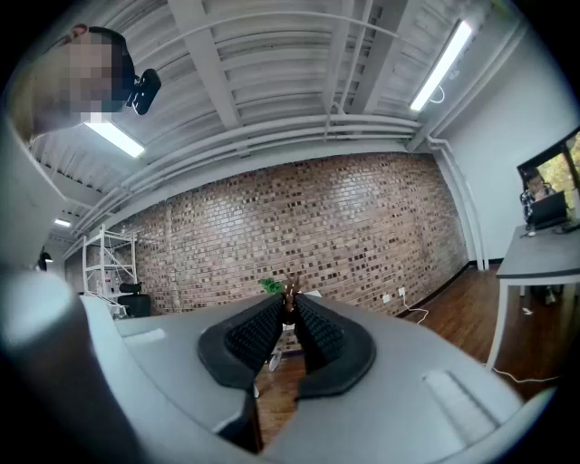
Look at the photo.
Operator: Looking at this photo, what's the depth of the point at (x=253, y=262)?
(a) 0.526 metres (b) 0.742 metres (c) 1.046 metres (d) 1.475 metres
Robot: d
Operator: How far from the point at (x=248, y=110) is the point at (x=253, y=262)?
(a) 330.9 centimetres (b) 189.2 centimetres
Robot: b
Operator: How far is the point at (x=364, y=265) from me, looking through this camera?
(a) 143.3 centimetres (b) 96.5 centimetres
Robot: a
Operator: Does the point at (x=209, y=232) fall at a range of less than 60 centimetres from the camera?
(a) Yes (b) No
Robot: b
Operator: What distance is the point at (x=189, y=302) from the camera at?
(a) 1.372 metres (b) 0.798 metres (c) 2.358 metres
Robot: a
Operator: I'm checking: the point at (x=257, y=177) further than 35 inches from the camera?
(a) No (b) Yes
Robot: b
